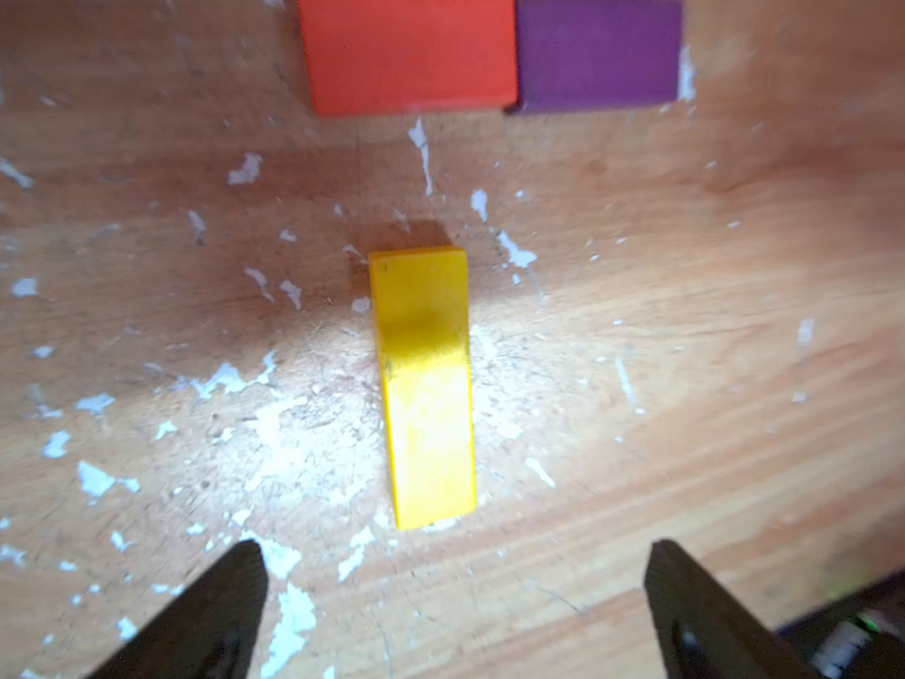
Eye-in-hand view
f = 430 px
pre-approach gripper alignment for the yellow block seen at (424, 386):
left 0.9 centimeters, up 0.6 centimeters
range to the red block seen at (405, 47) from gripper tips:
12.3 centimeters
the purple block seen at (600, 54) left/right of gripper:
right
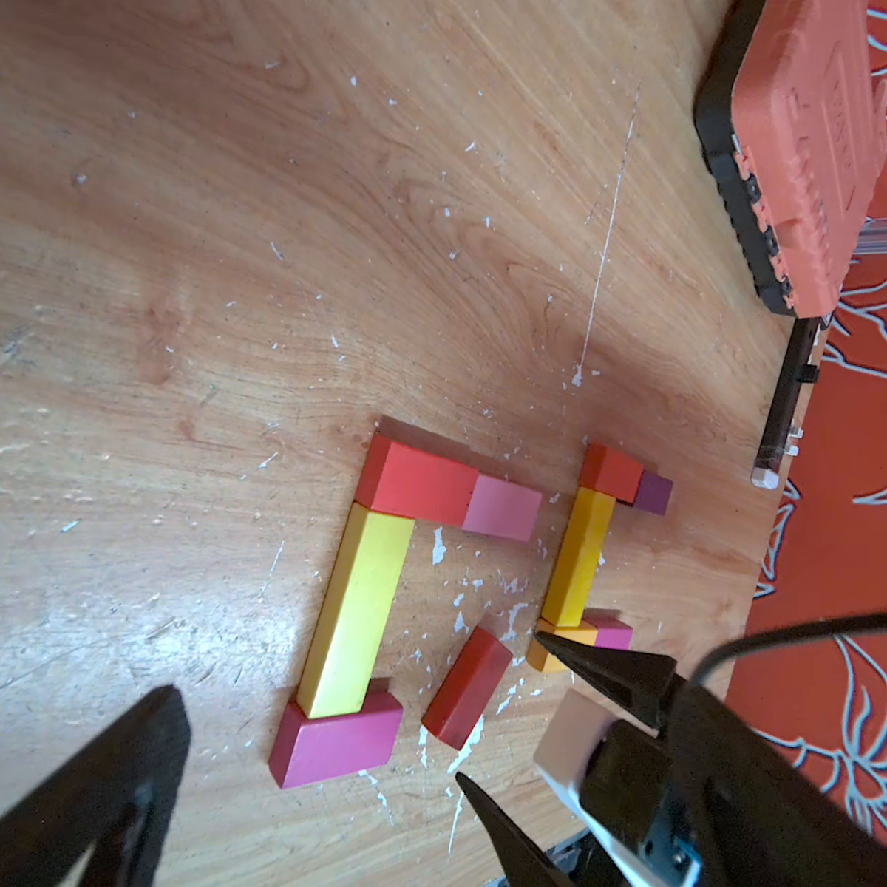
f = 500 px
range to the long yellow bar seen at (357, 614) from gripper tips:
13.4 centimeters
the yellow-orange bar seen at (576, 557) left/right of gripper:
right
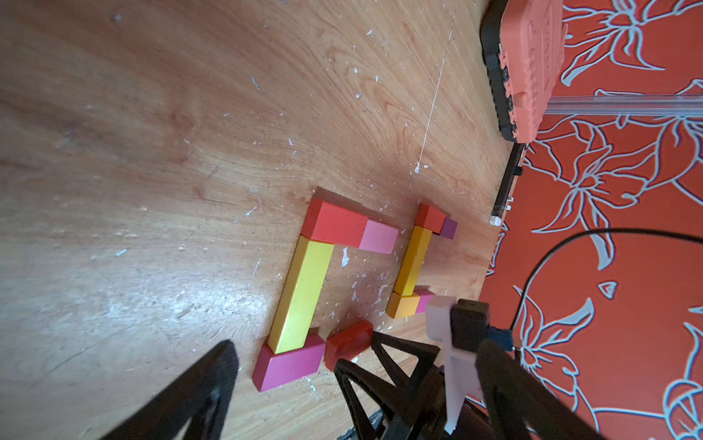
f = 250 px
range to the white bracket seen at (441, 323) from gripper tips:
16.1 centimeters
